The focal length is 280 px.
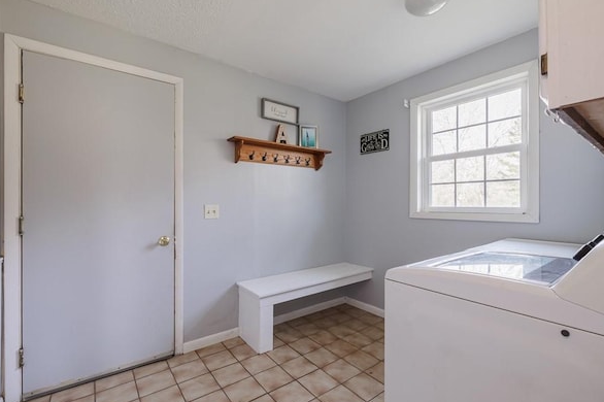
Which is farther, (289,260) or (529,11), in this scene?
(289,260)

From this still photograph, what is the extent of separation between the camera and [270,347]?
224 centimetres

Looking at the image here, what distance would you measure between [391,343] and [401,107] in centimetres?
228

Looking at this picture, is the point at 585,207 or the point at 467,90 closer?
the point at 585,207

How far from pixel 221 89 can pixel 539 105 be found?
2422 millimetres

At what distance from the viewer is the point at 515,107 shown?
2.09m

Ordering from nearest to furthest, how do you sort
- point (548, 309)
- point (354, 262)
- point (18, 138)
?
1. point (548, 309)
2. point (18, 138)
3. point (354, 262)

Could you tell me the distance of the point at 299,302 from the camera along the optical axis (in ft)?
9.57

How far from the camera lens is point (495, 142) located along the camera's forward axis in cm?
219

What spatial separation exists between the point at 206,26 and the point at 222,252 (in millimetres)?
1717

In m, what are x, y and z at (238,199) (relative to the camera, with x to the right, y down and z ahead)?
(-0.58, -0.01, 2.53)

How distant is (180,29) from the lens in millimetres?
1984

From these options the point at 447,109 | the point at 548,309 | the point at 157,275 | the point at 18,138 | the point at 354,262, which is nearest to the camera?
the point at 548,309

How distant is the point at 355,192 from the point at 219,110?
5.57ft

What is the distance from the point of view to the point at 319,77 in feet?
8.86

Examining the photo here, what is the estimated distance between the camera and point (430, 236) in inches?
98.2

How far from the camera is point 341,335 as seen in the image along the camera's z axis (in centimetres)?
249

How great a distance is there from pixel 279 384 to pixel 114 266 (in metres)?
1.38

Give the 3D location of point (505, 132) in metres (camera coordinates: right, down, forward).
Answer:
(1.59, -0.53, 2.14)

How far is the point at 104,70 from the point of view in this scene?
1.93 meters

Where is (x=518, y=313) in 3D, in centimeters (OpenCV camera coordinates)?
(67, 35, 83)

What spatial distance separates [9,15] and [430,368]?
2847 mm

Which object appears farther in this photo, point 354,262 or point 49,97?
point 354,262
